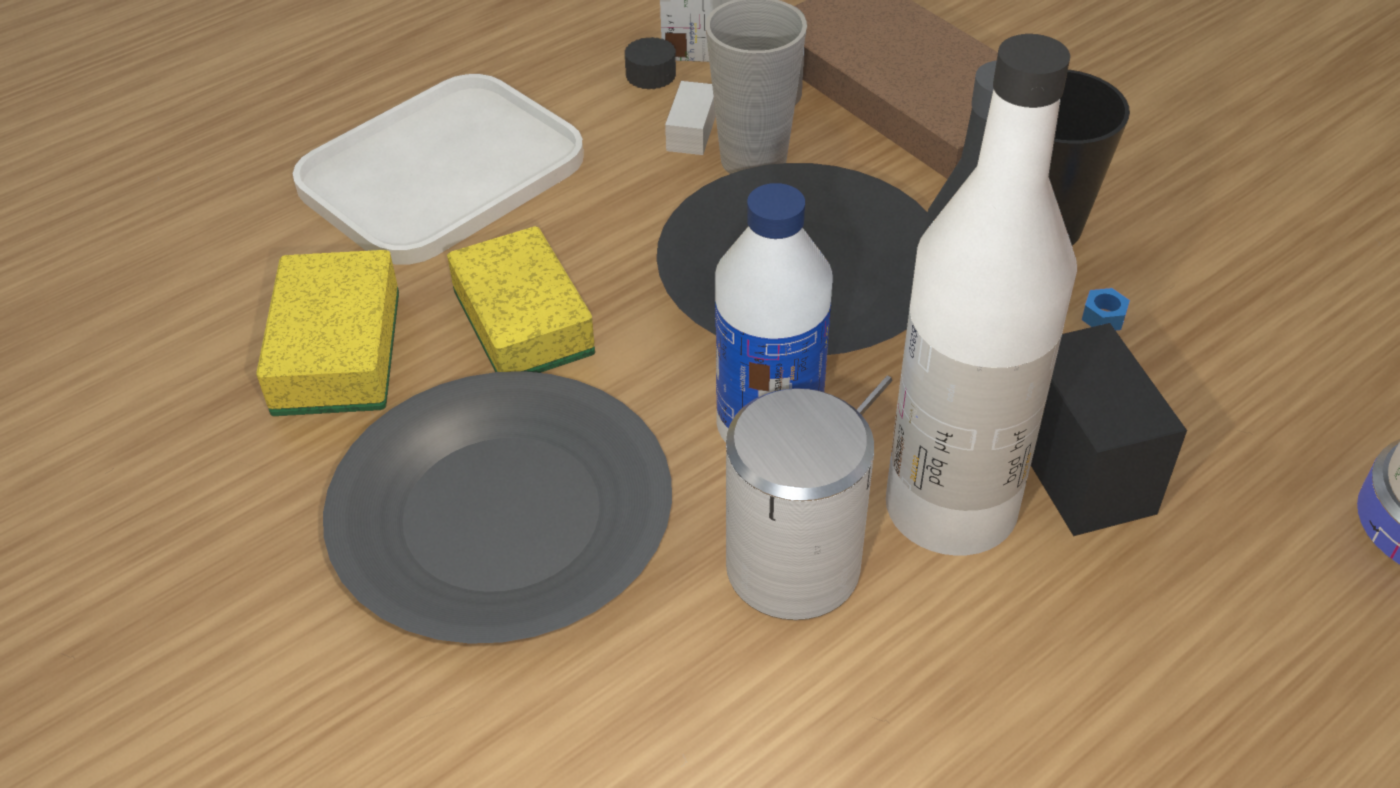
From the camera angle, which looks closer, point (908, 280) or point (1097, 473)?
point (1097, 473)

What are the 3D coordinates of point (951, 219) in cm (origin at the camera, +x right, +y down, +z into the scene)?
(11.7, -8.1, 66.2)

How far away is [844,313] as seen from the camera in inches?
36.39

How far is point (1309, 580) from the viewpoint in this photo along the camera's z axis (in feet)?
2.561

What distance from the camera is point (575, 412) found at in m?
0.856

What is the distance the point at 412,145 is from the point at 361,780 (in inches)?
20.23

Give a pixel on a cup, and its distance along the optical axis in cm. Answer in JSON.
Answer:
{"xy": [754, 79], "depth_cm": 95.4}

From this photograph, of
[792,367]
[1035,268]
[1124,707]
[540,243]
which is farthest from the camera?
[540,243]

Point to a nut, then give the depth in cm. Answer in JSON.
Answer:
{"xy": [1106, 303], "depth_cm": 92.6}

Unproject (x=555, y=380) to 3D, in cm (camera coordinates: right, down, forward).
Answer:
(-8.8, -0.8, 86.8)

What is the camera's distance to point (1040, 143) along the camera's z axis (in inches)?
24.38

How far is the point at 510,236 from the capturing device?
93.4 centimetres

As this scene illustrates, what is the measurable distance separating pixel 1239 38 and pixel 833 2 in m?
0.327

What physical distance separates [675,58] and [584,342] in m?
0.314

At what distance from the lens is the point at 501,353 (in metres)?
0.869

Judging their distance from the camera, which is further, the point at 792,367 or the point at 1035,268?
the point at 792,367

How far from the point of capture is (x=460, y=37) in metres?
1.157

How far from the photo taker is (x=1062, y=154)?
2.936ft

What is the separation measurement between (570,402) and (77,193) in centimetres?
43.2
